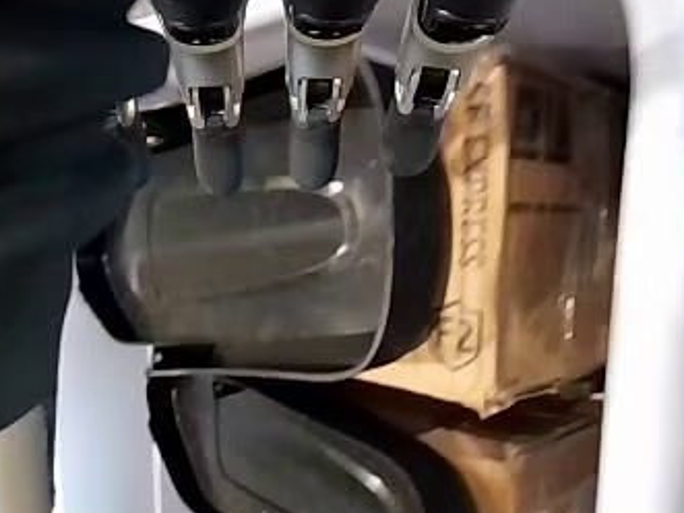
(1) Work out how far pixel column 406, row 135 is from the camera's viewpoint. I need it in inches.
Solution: 6.4
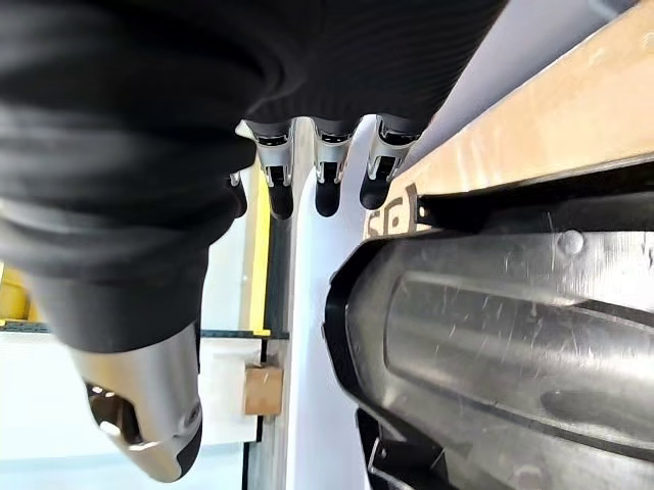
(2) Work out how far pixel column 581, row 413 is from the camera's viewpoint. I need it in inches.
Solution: 4.9
